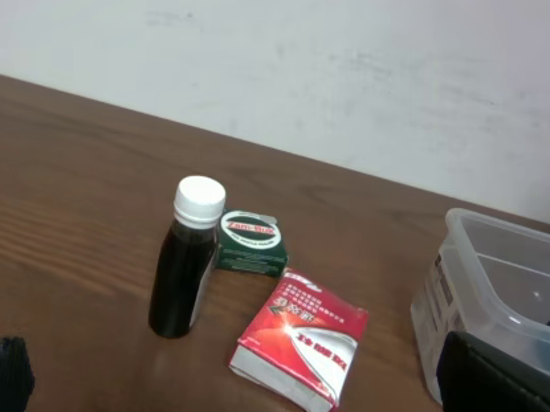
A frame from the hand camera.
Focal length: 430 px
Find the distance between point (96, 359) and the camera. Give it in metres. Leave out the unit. 0.265
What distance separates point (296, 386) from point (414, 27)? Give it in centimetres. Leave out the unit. 45.3
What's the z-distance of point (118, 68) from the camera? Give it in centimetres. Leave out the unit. 58.0
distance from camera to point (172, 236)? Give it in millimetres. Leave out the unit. 260
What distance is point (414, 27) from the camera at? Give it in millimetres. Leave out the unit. 539
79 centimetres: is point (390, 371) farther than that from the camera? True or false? False.
